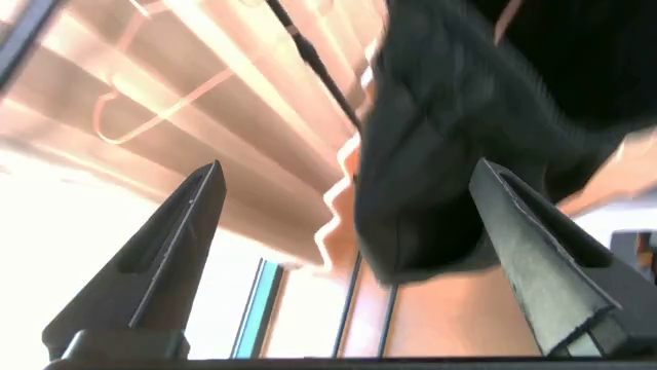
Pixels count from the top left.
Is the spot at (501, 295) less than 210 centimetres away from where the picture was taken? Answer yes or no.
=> Yes.
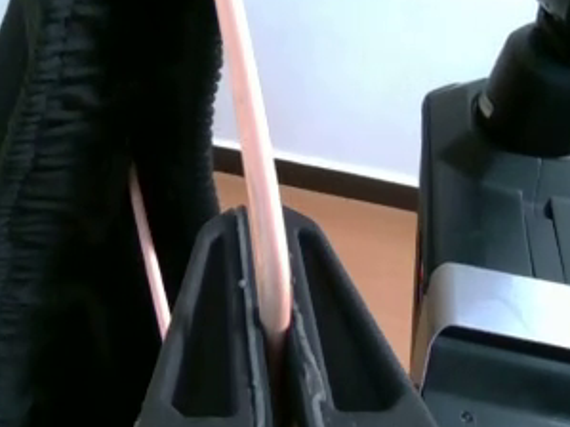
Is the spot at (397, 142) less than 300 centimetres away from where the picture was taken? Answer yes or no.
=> Yes.
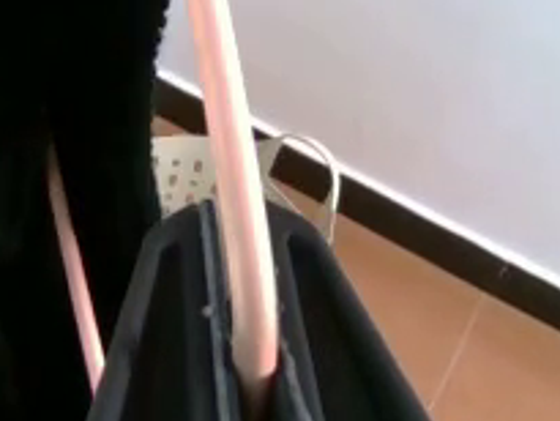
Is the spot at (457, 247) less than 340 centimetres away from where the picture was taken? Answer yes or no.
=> Yes.
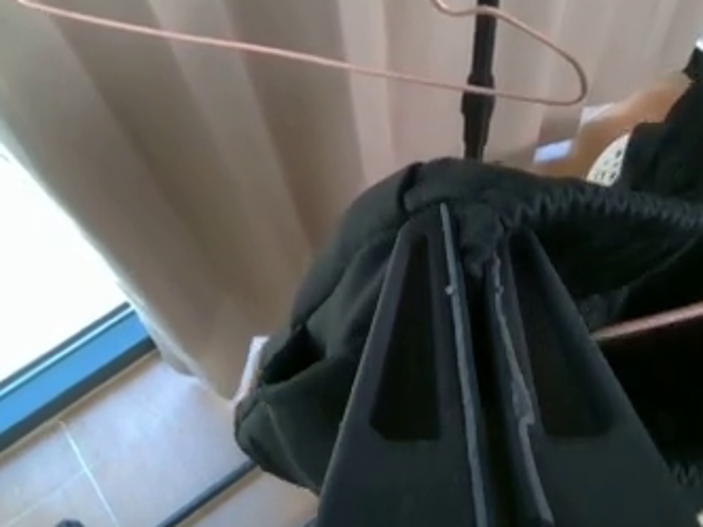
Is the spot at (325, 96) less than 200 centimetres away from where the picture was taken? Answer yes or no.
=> Yes.
